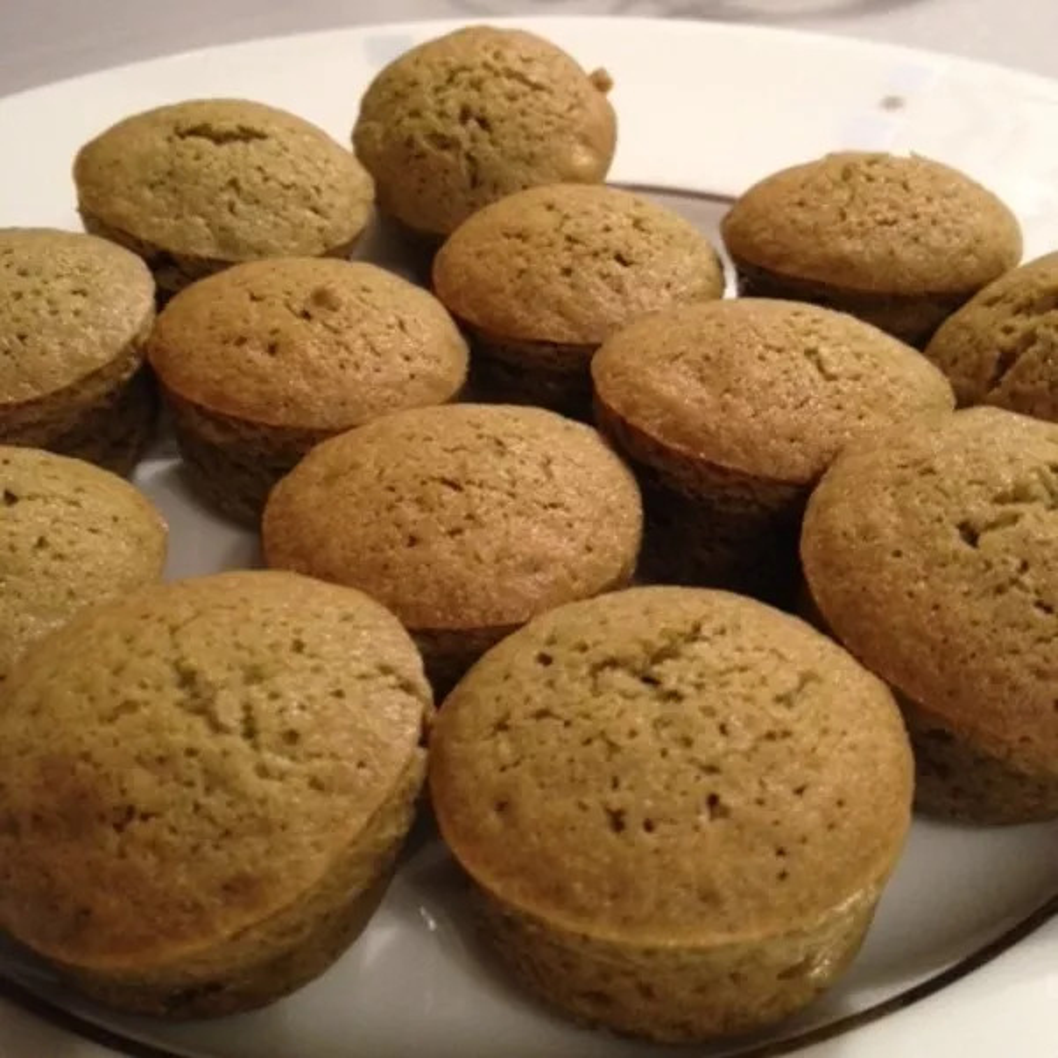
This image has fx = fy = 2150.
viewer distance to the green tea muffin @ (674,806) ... 0.29 meters.
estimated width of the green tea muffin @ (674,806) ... 0.07 meters.
